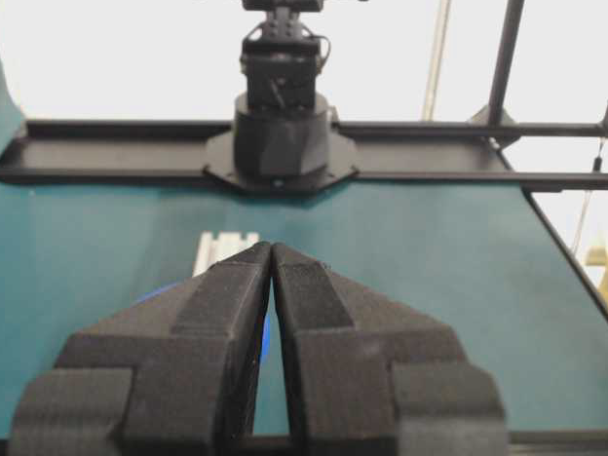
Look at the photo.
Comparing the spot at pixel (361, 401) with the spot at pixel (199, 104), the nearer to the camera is the spot at pixel (361, 401).
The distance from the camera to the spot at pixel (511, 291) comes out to 23.4 inches.
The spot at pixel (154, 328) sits 3.9 inches from the camera.
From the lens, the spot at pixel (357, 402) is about 3.3 inches away.
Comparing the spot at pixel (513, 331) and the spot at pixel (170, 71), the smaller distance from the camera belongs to the spot at pixel (513, 331).
